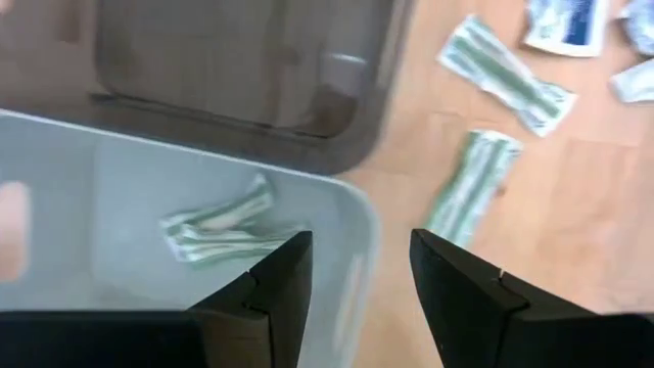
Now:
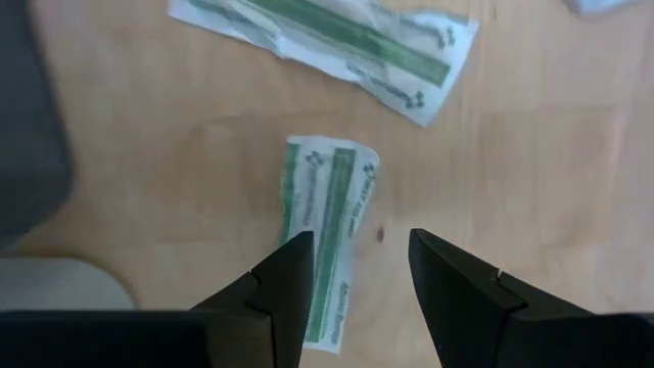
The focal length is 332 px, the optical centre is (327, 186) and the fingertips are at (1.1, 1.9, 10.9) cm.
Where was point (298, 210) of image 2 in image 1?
[468, 166]
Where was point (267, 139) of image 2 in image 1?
[463, 127]
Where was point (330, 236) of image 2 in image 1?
[479, 183]
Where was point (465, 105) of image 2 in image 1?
[563, 132]
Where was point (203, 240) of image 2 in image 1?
[408, 175]
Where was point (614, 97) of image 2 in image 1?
[631, 143]
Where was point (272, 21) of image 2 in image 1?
[483, 72]
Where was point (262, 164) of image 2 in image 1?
[455, 139]
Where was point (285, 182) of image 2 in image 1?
[464, 151]
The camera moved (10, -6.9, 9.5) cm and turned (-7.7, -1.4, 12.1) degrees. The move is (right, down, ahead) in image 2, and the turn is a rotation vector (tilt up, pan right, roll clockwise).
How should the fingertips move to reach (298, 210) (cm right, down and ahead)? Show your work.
In image 1: (468, 166)
Lens distortion: small
Corrected for the turn = (468, 166) rotated by (7.7, 1.4, -12.1) degrees = (469, 89)
Shift in x = 469 - 298 = 171 px
Pixels from centre = 469 - 327 = 142 px
Depth = (focal length * move right - pixels from centre * move ahead) / shift = (332 * 10 - 142 * 9.5) / 171 = (3320 - 1349) / 171 = 1971 / 171 = 11.5 cm
Right of the camera = (x - centre x) * depth / focal length = (298 - 327) * 11.5 / 332 = -1.0 cm
Down from the camera = (y - centre y) * depth / focal length = (210 - 186) * 11.5 / 332 = 0.8 cm
Offset = (right, down, depth) - fingertips = (-1.0, 0.8, 11.5) - (1.1, 1.9, 10.9) = (-2.1, -1.1, 0.6) cm
Between the fingers? maybe
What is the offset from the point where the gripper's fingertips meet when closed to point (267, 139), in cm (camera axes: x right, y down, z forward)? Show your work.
In image 1: (463, 127)
Lens distortion: small
Corrected for the turn = (463, 127) rotated by (7.7, 1.4, -12.1) degrees = (457, 49)
Shift in x = 457 - 267 = 190 px
Pixels from centre = 457 - 327 = 130 px
Depth = (focal length * move right - pixels from centre * move ahead) / shift = (332 * 10 - 130 * 9.5) / 190 = (3320 - 1235) / 190 = 2085 / 190 = 11.0 cm
Right of the camera = (x - centre x) * depth / focal length = (267 - 327) * 11.0 / 332 = -2.0 cm
Down from the camera = (y - centre y) * depth / focal length = (139 - 186) * 11.0 / 332 = -1.6 cm
Offset = (right, down, depth) - fingertips = (-2.0, -1.6, 11.0) - (1.1, 1.9, 10.9) = (-3.1, -3.5, 0.1) cm
Between the fingers? no
